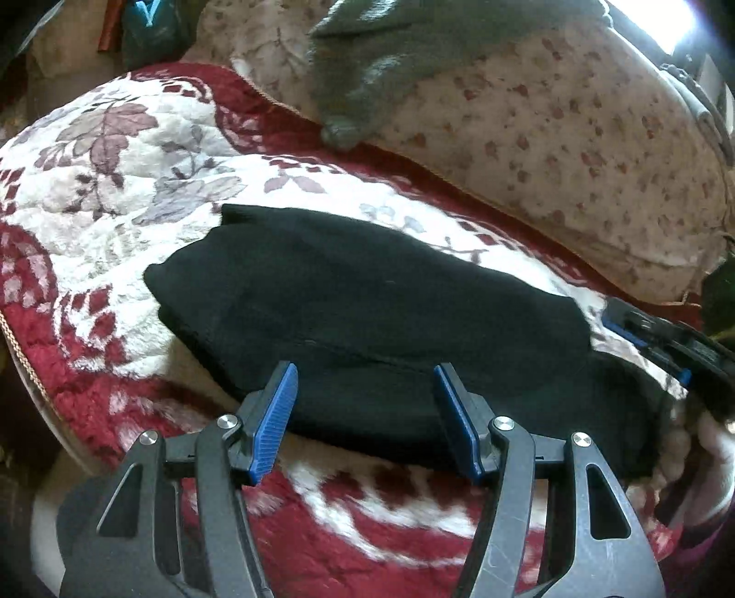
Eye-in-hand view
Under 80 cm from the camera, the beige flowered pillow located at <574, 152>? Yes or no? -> Yes.
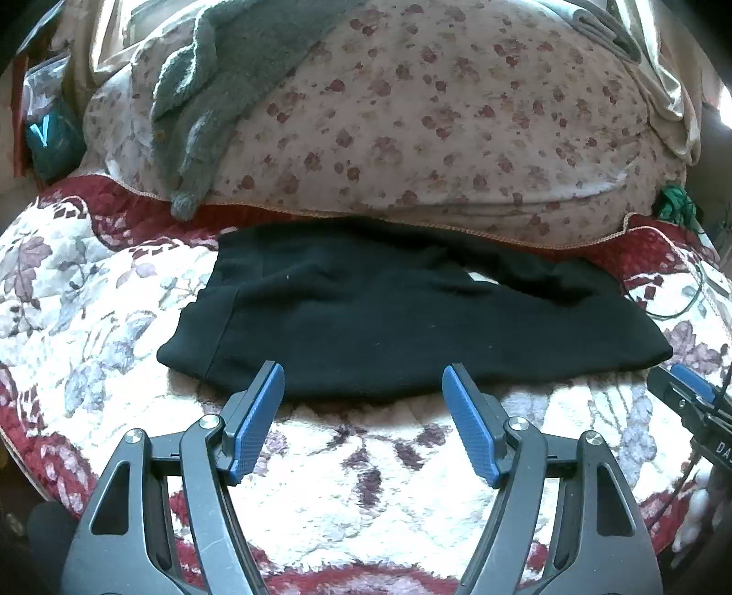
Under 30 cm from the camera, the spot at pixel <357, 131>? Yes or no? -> No.
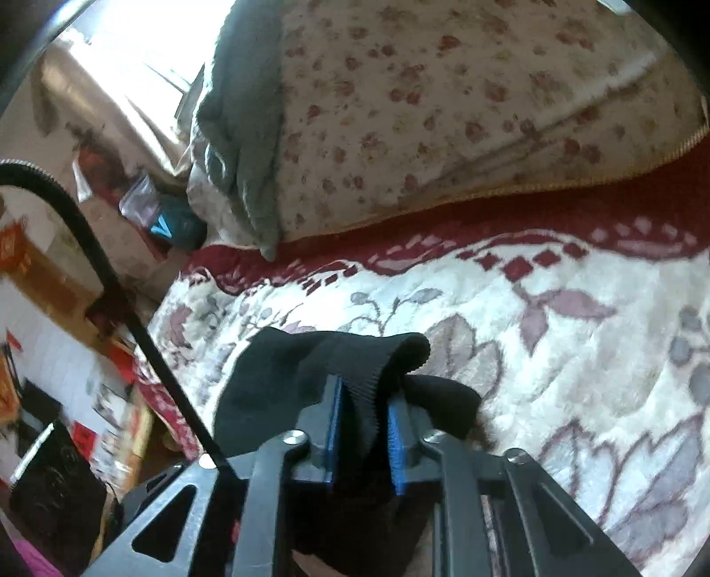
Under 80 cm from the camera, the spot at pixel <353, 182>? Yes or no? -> Yes.
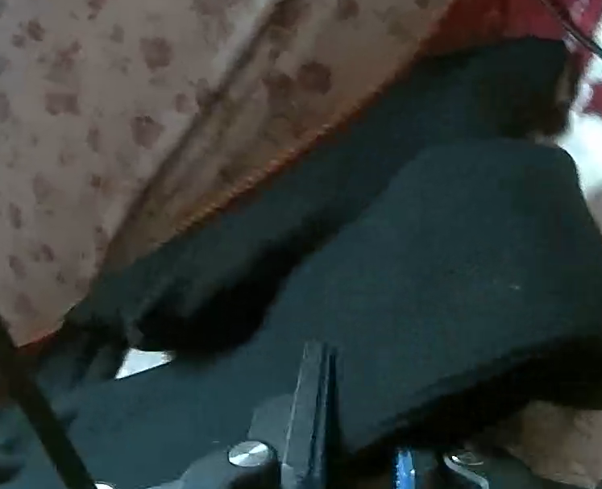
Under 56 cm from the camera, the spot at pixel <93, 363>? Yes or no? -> Yes.
